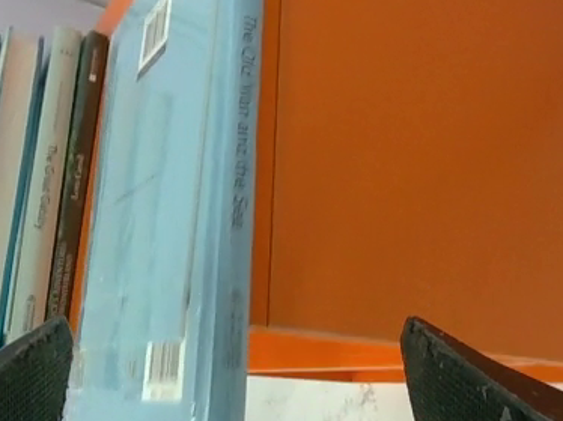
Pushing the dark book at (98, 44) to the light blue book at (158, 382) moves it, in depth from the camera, closer
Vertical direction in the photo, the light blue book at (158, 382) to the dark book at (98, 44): up.
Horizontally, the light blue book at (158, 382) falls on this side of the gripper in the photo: left
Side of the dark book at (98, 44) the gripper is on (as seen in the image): right
